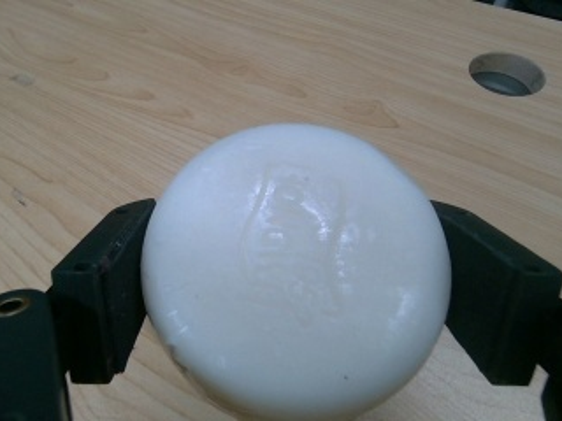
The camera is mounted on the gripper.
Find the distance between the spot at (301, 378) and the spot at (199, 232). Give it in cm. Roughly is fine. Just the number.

3

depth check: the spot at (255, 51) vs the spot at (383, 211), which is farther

spot at (255, 51)

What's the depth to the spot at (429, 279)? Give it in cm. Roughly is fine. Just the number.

7

